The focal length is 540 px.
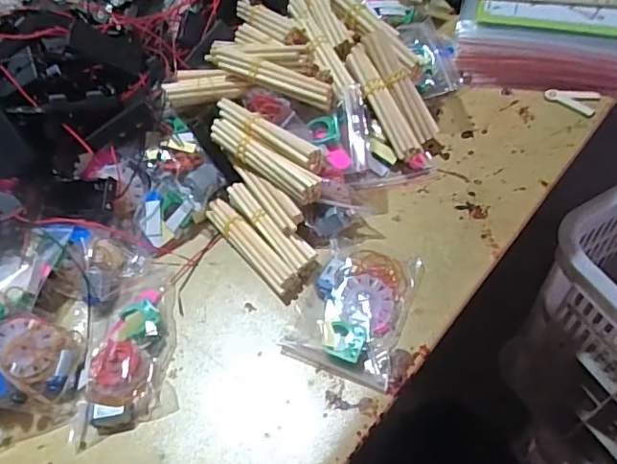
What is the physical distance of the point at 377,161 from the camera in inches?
18.25

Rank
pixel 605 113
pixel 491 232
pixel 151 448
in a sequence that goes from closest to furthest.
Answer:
1. pixel 151 448
2. pixel 491 232
3. pixel 605 113

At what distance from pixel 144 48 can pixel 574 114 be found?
1.278 feet

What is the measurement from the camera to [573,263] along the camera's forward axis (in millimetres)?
498

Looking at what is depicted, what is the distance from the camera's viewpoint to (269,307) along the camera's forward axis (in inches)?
15.71

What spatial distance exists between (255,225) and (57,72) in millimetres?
192

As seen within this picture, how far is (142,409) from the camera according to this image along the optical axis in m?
0.364

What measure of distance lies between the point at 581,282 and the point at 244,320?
1.055 ft

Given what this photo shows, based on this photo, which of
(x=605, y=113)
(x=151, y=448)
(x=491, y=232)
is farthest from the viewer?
(x=605, y=113)

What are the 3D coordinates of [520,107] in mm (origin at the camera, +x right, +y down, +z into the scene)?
(194, -113, 489)

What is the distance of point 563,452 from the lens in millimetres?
762

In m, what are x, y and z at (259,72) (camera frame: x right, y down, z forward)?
(-0.041, -0.132, 0.442)

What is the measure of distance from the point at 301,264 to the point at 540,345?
0.395m

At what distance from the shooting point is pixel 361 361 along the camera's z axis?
36.3 cm

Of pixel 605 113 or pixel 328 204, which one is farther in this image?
pixel 605 113

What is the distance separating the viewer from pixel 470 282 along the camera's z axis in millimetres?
394

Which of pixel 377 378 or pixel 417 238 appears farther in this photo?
pixel 417 238

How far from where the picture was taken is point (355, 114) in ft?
1.426

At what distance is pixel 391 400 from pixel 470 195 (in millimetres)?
183

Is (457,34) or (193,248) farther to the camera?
(457,34)

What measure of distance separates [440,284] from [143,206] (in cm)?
24.4

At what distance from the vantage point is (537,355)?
0.666m

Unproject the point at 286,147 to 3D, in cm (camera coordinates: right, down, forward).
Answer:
(-1.7, -6.6, 41.5)
